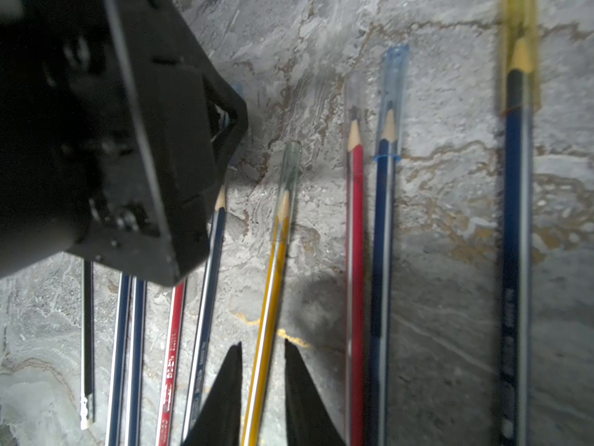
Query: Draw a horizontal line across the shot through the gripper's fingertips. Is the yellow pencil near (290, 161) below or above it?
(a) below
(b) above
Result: (b)
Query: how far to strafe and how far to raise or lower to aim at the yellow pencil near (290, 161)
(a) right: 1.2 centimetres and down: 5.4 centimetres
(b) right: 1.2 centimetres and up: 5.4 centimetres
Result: (b)
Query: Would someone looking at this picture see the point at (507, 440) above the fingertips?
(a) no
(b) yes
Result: (a)
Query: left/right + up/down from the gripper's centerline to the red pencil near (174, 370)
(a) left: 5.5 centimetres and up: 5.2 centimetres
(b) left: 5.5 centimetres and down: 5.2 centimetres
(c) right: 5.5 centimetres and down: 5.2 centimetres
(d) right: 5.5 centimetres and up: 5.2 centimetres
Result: (b)
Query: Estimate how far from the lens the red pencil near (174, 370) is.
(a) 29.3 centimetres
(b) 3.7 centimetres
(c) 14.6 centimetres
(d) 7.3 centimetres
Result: (c)
